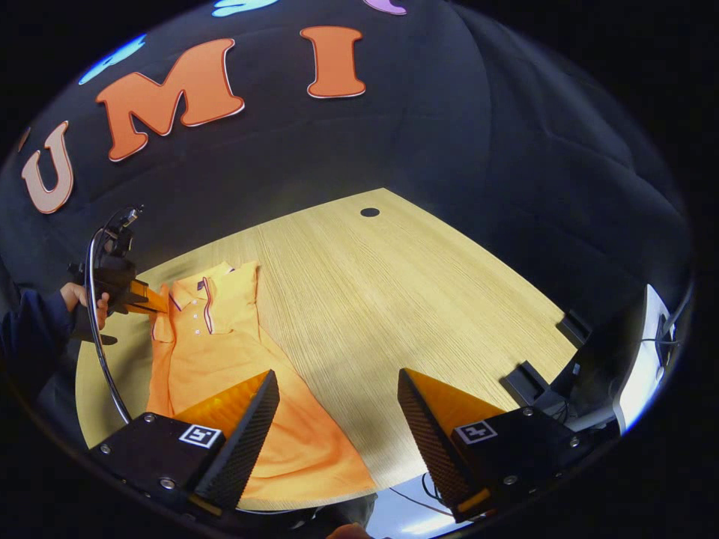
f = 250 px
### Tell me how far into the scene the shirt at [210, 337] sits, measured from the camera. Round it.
33 cm

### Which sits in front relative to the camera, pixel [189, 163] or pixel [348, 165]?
pixel [189, 163]

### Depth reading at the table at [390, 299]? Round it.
39 cm

